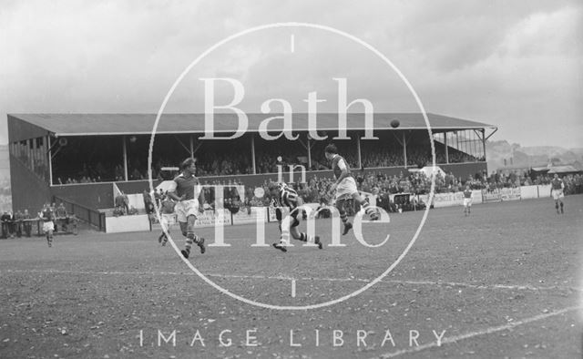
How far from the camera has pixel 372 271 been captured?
13.0m

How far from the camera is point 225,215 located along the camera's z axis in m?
45.0

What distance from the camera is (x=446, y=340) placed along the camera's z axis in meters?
7.95

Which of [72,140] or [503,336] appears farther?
[72,140]

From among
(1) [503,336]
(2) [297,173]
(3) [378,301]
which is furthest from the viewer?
(2) [297,173]

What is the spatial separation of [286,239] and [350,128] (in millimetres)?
38152

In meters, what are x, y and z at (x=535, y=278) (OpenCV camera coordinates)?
(3.78, 1.53, 11.23)

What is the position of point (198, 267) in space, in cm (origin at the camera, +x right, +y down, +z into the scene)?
(-202, 190, 1563)

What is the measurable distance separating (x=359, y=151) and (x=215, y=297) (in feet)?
155

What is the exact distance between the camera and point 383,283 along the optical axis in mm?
11430

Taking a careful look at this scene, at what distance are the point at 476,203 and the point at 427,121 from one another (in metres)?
8.74

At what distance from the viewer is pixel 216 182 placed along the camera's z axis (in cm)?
4931

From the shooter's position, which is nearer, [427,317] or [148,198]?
[427,317]

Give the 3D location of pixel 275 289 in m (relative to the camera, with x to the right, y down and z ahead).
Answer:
(-0.25, 1.74, 11.45)

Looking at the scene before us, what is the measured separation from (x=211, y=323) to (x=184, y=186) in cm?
947

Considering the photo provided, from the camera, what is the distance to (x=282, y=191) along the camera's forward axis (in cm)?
1845

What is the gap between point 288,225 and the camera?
61.0ft

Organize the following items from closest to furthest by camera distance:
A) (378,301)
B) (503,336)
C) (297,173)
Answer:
(503,336) → (378,301) → (297,173)

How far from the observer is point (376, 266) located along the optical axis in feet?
44.9

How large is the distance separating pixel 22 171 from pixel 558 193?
1477 inches

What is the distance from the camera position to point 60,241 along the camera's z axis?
34.2 meters

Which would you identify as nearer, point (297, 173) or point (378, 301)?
point (378, 301)

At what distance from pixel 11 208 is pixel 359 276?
54.1m
